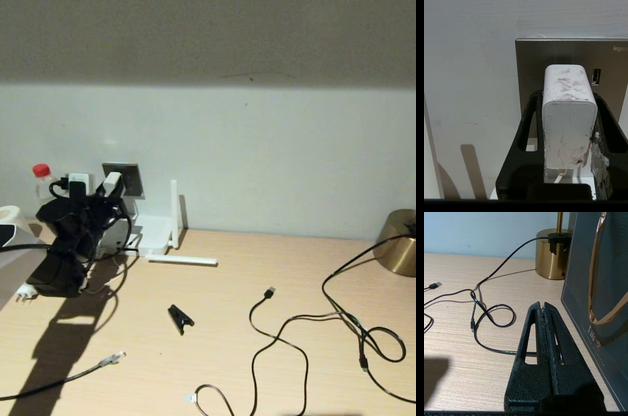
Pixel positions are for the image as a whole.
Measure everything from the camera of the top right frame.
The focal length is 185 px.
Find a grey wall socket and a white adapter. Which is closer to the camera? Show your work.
Grey wall socket: at (574, 53), depth ~ 13.6 cm
White adapter: at (569, 113), depth ~ 9.8 cm
Comparison: 9.8 < 13.6
Closer to the camera: white adapter
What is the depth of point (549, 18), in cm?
13.3
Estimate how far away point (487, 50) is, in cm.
14.3
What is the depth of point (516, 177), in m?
0.070
